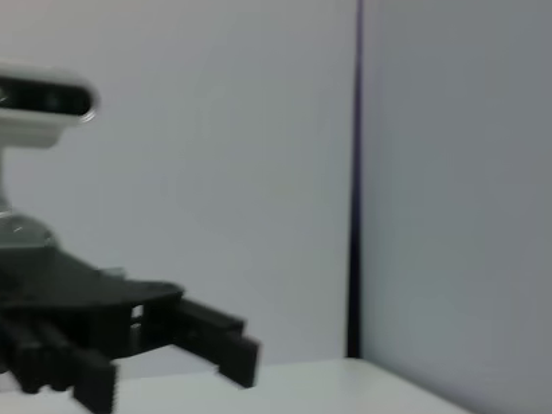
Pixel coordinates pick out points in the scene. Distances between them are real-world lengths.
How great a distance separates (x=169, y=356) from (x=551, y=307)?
402 millimetres

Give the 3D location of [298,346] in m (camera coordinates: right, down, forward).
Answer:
(0.027, 0.165, 0.957)

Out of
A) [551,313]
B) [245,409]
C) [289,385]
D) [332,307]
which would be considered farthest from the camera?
[332,307]

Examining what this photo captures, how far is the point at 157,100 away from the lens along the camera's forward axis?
842 mm

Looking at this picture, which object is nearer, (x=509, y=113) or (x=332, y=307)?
(x=509, y=113)

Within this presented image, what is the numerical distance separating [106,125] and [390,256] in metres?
0.348

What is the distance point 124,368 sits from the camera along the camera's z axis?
2.847ft

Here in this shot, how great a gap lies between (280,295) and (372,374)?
0.453 feet

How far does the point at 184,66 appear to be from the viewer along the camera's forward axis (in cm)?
85.0

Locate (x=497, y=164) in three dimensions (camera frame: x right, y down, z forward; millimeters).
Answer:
(202, -38, 761)

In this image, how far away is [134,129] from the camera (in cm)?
83.5

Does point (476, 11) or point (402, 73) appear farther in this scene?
point (402, 73)

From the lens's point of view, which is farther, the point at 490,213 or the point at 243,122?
the point at 243,122

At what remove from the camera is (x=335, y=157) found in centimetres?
94.5

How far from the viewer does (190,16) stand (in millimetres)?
846

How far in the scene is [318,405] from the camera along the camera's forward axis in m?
0.807

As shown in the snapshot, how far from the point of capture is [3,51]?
2.532 feet

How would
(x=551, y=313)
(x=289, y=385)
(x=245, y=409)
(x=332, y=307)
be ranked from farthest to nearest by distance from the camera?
1. (x=332, y=307)
2. (x=289, y=385)
3. (x=245, y=409)
4. (x=551, y=313)

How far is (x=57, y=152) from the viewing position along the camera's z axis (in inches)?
31.62

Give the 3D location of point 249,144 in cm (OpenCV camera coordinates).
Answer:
(-2.9, -6.8, 89.3)

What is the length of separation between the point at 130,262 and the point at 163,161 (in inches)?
4.41

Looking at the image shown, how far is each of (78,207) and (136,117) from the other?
0.359 feet

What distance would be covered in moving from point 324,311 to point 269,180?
17.6 cm
